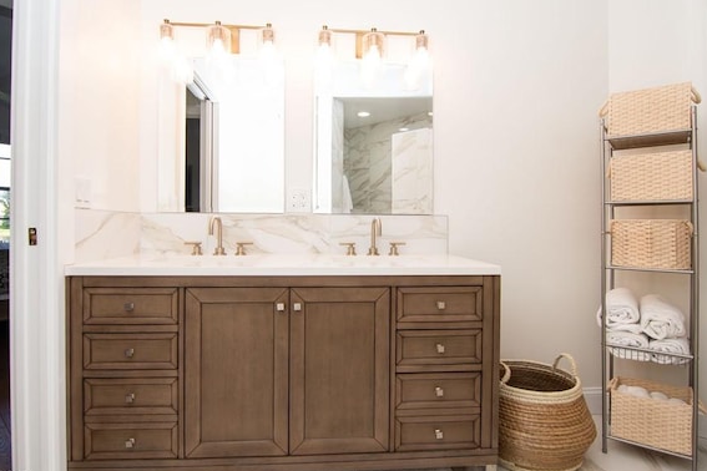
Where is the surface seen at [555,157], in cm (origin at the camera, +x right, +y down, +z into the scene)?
(107, -42, 206)

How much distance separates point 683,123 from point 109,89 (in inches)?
94.4

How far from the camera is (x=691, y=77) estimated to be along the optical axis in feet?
6.23

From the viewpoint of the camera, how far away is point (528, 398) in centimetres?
155

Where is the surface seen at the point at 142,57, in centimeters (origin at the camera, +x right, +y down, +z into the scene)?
(-106, -89, 186)

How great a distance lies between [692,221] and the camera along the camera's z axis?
5.16 ft

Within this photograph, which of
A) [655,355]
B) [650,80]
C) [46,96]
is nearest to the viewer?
[46,96]

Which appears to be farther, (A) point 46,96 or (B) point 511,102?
(B) point 511,102

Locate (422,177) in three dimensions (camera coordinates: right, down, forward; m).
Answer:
(0.35, -0.30, 1.99)

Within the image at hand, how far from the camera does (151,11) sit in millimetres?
1861

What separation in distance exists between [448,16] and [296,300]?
5.50 ft

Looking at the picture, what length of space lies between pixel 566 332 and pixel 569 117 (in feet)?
3.77

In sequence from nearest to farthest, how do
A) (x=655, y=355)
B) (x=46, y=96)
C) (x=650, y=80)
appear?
1. (x=46, y=96)
2. (x=655, y=355)
3. (x=650, y=80)

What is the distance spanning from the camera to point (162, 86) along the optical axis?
1.88m

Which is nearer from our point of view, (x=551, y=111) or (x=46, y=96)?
(x=46, y=96)

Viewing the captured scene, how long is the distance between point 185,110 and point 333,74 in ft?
2.54

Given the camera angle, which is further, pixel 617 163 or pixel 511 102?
pixel 511 102

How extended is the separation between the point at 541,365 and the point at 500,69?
59.6 inches

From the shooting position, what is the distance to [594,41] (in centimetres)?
206

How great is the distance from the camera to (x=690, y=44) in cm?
190

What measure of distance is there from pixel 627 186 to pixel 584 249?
50 cm

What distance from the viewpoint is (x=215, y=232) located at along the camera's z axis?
1.87m

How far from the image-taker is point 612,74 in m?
2.06
